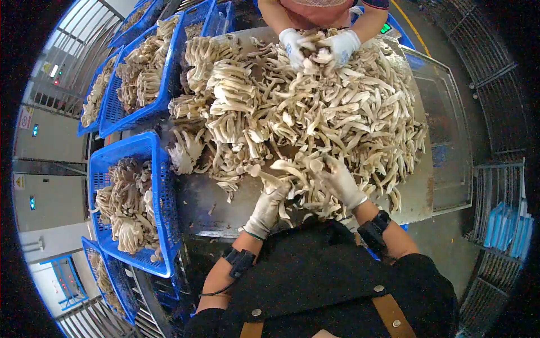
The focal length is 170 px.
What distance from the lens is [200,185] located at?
0.565m

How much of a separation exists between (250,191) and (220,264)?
269 millimetres

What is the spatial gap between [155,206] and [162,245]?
0.123 m

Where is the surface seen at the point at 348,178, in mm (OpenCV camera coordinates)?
(154, 8, 345)

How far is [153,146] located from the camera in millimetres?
419

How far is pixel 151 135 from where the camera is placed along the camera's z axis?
0.414 meters

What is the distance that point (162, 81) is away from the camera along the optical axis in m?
0.433

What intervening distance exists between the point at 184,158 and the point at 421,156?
2.898 feet

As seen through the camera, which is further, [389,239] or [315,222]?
[315,222]

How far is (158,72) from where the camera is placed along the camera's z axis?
459mm

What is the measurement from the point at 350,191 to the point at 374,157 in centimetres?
21.8

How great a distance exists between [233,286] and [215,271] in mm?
64

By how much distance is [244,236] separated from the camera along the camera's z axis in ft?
1.244

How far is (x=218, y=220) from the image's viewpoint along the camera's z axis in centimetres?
57.1

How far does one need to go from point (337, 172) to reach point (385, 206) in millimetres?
329

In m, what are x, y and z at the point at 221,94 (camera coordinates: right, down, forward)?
(-0.146, -0.214, 0.416)

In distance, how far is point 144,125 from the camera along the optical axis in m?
0.483

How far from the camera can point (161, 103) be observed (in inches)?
18.35

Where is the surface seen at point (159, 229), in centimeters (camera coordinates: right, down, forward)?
(-34.5, 16.3, 41.0)
